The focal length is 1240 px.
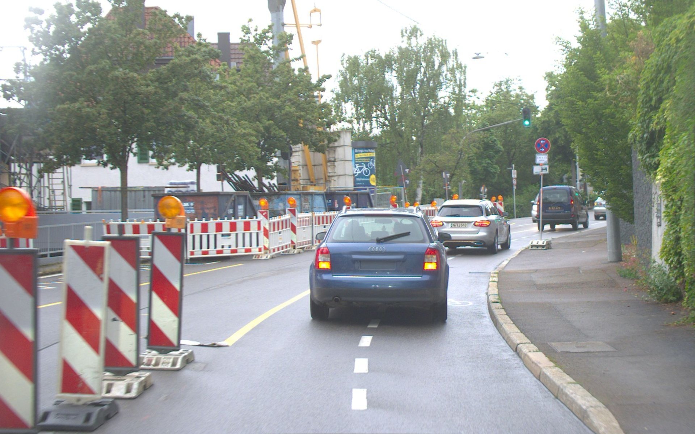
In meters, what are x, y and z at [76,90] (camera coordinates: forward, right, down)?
(32.54, -7.04, -3.19)

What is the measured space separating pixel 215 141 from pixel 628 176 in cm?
1993

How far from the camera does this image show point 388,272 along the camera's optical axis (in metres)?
14.4

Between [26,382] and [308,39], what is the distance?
43.5 meters

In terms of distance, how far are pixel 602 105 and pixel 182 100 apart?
619 inches

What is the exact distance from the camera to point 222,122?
3798cm

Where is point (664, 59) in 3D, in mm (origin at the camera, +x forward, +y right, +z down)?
(16855, 4336, -2075)

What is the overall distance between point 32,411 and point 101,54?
91.2 feet

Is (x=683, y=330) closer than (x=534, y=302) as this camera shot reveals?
Yes

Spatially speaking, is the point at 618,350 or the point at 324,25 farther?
the point at 324,25

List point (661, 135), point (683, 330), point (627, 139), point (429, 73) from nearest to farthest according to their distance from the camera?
1. point (683, 330)
2. point (661, 135)
3. point (627, 139)
4. point (429, 73)

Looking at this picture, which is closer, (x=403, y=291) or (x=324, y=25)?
(x=403, y=291)

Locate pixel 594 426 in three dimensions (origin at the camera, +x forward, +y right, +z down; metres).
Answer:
(8.30, 1.67, 1.42)

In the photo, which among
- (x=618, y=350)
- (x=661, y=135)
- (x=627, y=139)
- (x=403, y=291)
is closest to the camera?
(x=618, y=350)

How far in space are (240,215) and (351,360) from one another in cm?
2037

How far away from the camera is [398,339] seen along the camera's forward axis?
13968 millimetres

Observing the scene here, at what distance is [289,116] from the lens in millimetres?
43349

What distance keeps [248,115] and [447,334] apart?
87.0ft

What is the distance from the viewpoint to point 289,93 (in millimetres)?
44811

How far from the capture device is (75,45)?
33942 millimetres

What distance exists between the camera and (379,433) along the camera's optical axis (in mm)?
8267

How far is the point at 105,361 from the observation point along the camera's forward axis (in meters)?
8.40

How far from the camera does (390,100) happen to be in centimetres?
7481
